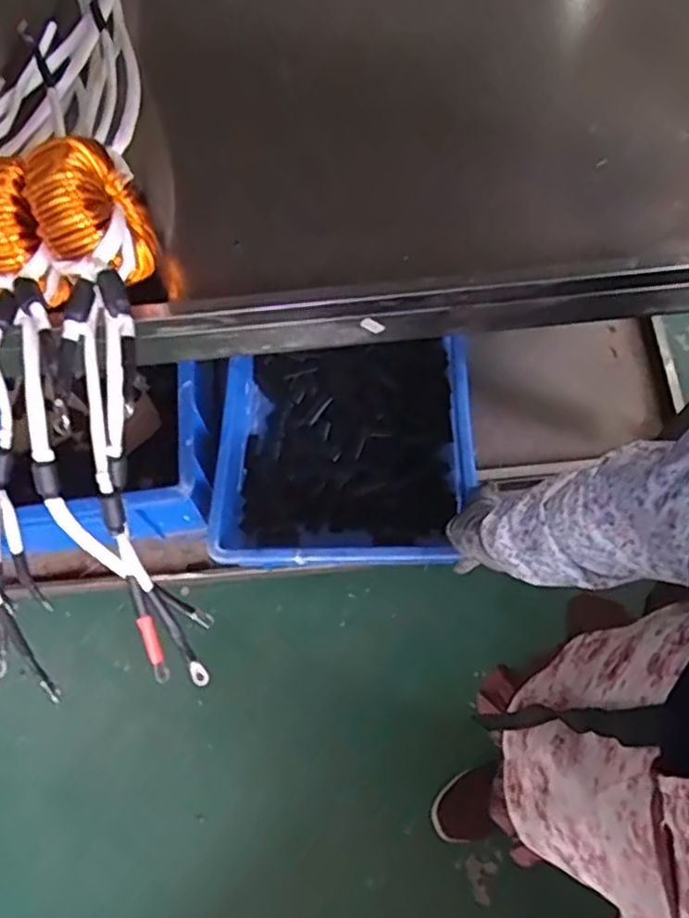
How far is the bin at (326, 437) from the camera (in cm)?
82.9
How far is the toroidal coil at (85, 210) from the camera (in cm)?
45.4
